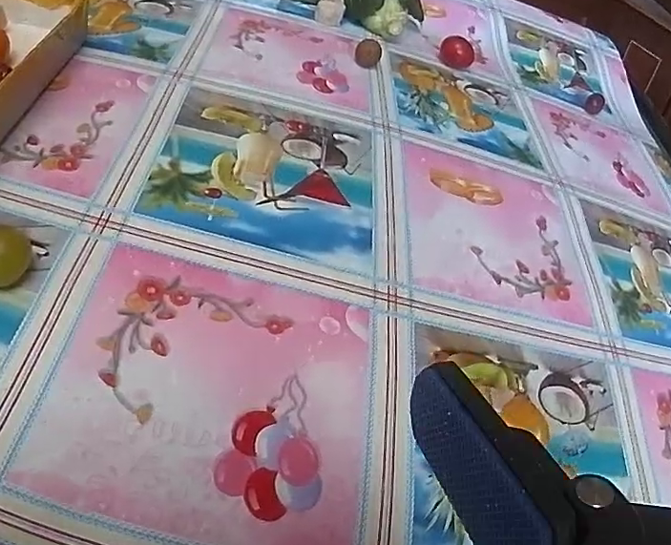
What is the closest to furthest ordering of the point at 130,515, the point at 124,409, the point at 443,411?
the point at 443,411
the point at 130,515
the point at 124,409

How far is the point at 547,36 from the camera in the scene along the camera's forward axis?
611mm

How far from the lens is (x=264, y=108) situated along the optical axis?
1.197 ft

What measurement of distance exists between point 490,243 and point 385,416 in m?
0.15

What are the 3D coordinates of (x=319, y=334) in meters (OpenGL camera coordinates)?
(-0.007, -0.027, -0.260)

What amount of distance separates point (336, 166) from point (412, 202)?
5.1cm

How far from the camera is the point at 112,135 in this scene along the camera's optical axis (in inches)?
12.07

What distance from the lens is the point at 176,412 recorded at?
210mm

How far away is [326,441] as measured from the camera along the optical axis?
224 mm

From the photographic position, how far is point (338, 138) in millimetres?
366

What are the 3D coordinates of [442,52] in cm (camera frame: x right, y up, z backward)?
(10.5, 19.2, -50.4)

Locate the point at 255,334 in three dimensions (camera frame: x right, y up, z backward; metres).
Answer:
(-0.033, -0.026, -0.248)

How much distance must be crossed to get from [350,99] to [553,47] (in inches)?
13.28

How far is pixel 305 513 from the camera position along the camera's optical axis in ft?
0.65

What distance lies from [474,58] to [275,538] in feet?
1.61

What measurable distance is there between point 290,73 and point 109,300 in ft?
0.80

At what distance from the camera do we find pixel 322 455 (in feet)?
0.72

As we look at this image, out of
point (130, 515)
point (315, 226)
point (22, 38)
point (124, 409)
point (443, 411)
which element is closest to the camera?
point (443, 411)

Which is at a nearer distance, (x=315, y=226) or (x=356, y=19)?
(x=315, y=226)

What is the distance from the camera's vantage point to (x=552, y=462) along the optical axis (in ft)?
0.28

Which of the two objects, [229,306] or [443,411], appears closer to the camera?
[443,411]

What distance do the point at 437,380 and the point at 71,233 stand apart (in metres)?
0.20

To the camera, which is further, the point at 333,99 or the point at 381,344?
the point at 333,99
